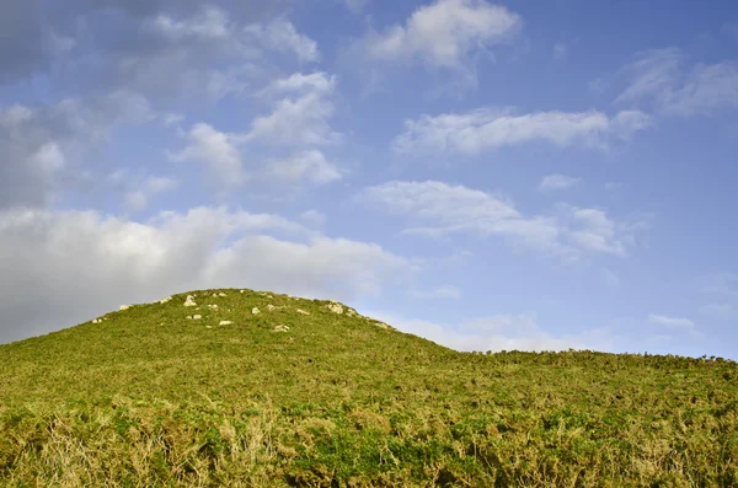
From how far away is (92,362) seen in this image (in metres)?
36.0

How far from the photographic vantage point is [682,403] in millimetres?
20688

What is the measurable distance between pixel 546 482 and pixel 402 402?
11211mm

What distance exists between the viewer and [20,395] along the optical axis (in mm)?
28469

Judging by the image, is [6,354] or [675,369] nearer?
[675,369]

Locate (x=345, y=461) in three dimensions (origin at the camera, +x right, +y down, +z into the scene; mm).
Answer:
(-529, 4804, 12891)

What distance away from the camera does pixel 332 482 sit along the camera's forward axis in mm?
12258

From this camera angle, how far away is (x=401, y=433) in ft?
47.4

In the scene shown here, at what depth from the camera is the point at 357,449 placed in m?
13.3

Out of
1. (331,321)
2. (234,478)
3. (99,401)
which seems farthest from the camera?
(331,321)

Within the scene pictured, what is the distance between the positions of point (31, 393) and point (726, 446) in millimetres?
28927

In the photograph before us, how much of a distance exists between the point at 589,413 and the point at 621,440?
4.41 m

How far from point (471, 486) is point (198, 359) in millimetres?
25998

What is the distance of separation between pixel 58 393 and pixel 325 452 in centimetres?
2005

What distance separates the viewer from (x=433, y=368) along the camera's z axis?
31406mm

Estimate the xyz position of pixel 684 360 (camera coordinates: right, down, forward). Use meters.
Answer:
(16.76, 6.21, 31.03)

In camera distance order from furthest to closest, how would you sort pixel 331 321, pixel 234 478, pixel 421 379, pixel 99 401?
1. pixel 331 321
2. pixel 421 379
3. pixel 99 401
4. pixel 234 478

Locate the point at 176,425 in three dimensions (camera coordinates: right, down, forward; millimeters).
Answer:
(-4577, 4329, 13891)

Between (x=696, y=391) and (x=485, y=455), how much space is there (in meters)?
14.6

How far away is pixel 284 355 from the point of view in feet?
116

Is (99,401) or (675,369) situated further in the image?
(675,369)

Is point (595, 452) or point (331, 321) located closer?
point (595, 452)

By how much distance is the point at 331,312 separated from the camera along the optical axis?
50.8 meters
